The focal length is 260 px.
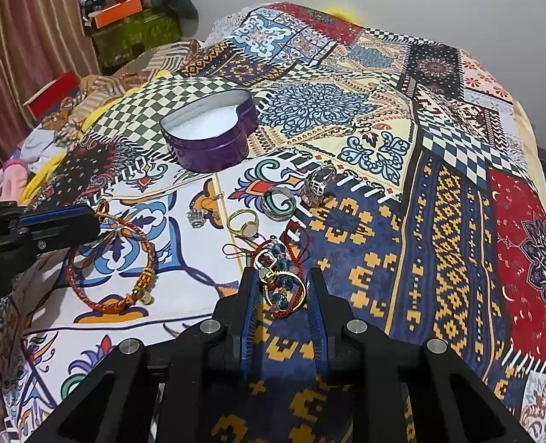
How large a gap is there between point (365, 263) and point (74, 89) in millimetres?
1252

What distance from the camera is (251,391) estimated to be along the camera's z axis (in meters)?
0.085

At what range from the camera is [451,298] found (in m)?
0.114

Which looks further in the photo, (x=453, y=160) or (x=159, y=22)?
(x=159, y=22)

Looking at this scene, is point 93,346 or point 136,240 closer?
point 93,346

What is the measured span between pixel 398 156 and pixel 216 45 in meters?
0.431

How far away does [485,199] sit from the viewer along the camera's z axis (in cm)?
18.2

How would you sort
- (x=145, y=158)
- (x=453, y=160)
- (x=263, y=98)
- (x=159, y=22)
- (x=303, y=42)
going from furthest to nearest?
(x=159, y=22) > (x=303, y=42) > (x=263, y=98) > (x=145, y=158) > (x=453, y=160)

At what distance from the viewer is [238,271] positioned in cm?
13.3

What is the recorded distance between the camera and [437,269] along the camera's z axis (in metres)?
0.129

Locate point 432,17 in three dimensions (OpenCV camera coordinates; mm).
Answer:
(757, -961, 788)

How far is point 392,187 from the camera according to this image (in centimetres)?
17.8

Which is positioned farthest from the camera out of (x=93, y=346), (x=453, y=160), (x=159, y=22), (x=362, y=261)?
(x=159, y=22)

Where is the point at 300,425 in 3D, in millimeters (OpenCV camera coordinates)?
(9, 72, 72)

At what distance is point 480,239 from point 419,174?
7.5 centimetres

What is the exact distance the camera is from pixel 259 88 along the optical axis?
0.311 meters

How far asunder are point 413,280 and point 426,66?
0.613 m

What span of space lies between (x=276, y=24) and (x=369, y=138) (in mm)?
469

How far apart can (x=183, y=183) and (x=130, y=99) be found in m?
0.226

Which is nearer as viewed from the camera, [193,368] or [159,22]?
[193,368]

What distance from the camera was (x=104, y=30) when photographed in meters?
0.994

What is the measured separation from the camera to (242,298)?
9.9 cm

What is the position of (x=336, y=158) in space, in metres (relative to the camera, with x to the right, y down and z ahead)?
(0.047, -0.046, 0.188)
